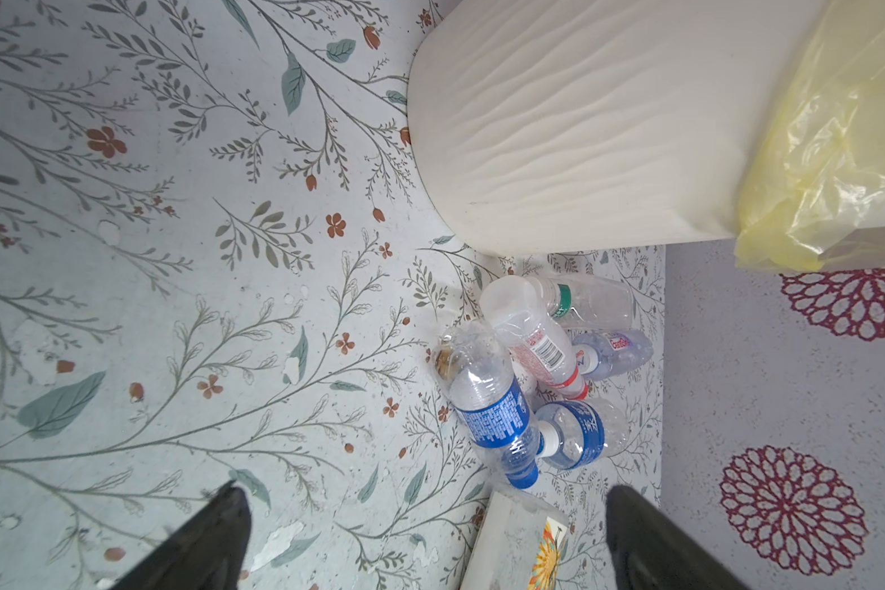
From the fingertips, the distance to the red-and-white label seen at (543, 349) comes to twenty-eight centimetres.
To line the gripper up with the blue label seen at (494, 419), it needs to move five centimetres right.
The remaining forward travel before the fingers are even with the blue label seen at (494, 419) is seventeen centimetres.
